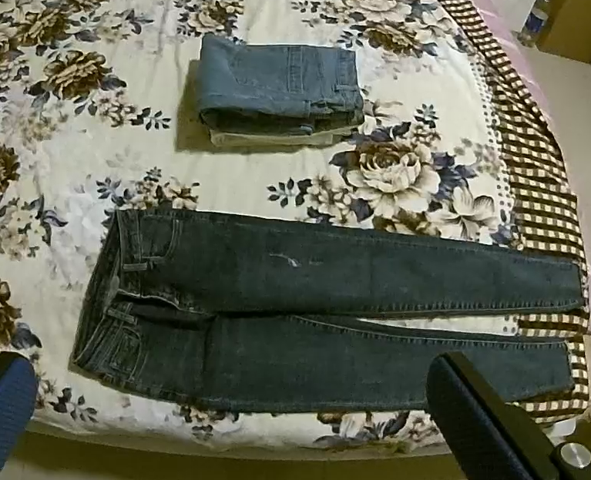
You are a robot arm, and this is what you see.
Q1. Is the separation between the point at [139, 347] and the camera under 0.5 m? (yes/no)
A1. no

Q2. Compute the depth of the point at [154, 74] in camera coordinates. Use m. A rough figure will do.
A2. ~0.93 m

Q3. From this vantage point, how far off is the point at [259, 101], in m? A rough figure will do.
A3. ~0.78 m

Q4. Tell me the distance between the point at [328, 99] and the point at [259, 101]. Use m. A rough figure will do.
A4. ~0.12 m

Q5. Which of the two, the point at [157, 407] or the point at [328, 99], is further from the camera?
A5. the point at [328, 99]

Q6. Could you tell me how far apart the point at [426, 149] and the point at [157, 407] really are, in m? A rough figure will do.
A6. ~0.68 m

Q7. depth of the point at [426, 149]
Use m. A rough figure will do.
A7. ~0.90 m

